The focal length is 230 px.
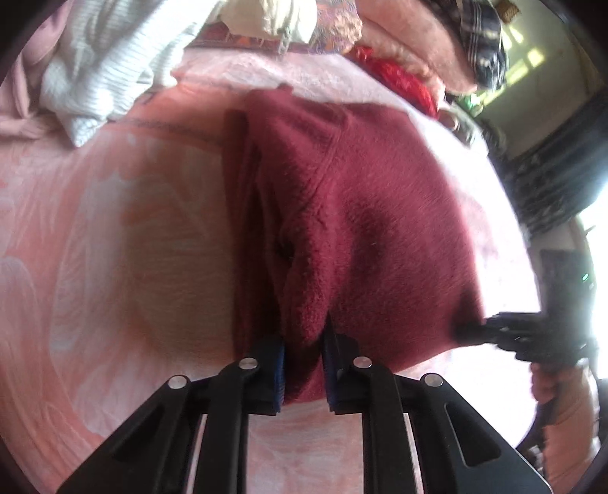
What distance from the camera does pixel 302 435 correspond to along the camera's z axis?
13.7cm

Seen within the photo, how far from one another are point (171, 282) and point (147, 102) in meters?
0.219

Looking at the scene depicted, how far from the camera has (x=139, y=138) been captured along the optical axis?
0.536ft

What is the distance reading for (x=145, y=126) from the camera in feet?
0.556

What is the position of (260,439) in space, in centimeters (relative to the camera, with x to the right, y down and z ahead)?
(-3.0, 12.6, 12.5)

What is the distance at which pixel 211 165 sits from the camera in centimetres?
18.2

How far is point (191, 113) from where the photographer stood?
0.193 metres

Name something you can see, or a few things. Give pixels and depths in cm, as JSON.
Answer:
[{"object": "maroon knit garment", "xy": [365, 228], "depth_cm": 13.9}, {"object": "pink blanket", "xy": [114, 247], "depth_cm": 13.0}]

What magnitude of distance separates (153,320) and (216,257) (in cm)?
6.3

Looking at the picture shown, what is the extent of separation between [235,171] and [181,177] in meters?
0.048

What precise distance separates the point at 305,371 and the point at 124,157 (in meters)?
0.227

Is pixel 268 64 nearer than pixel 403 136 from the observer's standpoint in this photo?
No

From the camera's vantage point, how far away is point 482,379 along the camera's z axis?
23.4cm

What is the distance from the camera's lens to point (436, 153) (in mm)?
391

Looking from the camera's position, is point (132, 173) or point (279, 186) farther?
point (132, 173)

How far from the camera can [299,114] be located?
154mm

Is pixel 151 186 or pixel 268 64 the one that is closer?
pixel 151 186

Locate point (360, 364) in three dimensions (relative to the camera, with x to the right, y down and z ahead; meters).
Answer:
(0.020, 0.037, 0.074)
